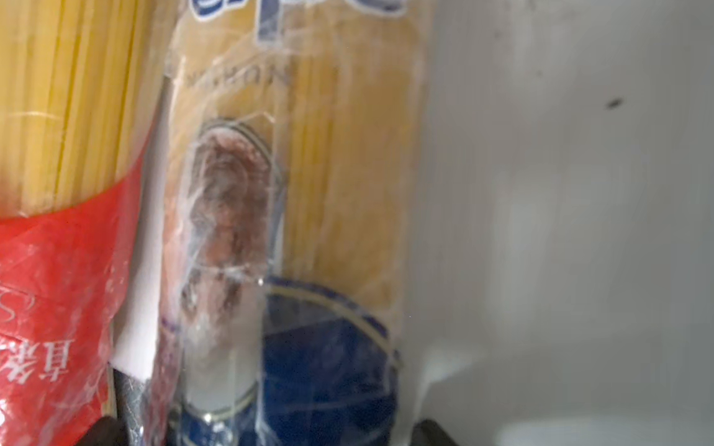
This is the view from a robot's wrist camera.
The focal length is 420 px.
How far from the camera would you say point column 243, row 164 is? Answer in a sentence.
In this image, the depth of point column 243, row 164 is roughly 7.4 centimeters.

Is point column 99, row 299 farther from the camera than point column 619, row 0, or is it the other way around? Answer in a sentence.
Comparing how far point column 99, row 299 and point column 619, row 0 are from the camera, the farther is point column 99, row 299.

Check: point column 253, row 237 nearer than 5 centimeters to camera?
no

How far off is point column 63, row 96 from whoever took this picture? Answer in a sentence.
Measured from the camera, point column 63, row 96 is 9.9 centimeters away.

